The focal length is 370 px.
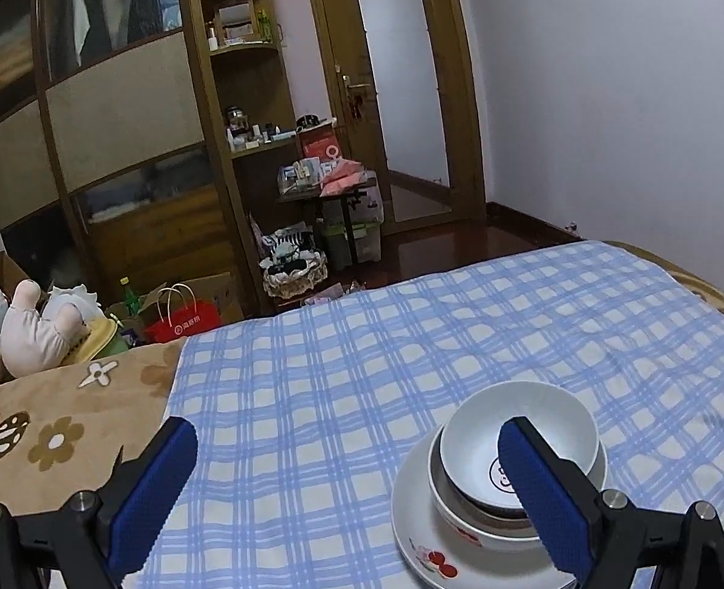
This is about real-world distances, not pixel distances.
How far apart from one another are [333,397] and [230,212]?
1.159 meters

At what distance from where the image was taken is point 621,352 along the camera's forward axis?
1.264 ft

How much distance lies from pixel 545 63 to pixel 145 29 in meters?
1.800

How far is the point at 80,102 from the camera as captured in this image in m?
1.017

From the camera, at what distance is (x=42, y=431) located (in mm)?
410

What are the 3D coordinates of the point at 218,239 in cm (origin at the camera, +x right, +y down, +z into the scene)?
(-58.8, -23.4, 145.3)

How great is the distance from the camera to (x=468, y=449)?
0.843ft

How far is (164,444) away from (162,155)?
4.842ft

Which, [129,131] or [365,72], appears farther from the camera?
[365,72]

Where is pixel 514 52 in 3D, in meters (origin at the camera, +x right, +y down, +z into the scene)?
(0.838, -1.326, 1.600)

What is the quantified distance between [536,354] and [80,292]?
116.4 cm

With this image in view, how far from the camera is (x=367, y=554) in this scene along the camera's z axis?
0.825 feet

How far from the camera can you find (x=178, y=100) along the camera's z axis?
1164 mm

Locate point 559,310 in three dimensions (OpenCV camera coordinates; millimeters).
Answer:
(296, 21, 503)

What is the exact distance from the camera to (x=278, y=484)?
0.327 m

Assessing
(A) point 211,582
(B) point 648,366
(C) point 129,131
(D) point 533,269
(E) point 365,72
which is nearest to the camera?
(A) point 211,582

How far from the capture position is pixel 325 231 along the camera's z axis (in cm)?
177.8

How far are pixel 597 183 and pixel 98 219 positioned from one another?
87.57 inches

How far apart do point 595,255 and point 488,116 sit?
182.1 centimetres

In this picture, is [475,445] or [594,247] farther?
[594,247]

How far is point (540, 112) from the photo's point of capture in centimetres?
163.2

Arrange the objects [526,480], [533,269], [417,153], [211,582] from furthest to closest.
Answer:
[417,153], [533,269], [211,582], [526,480]
